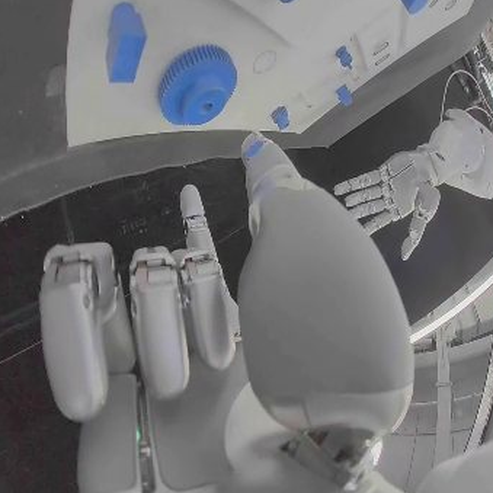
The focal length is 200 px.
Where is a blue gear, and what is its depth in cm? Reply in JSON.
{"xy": [195, 87], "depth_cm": 11.5}
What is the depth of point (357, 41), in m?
0.160
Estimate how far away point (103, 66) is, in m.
0.078
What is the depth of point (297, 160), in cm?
101.5
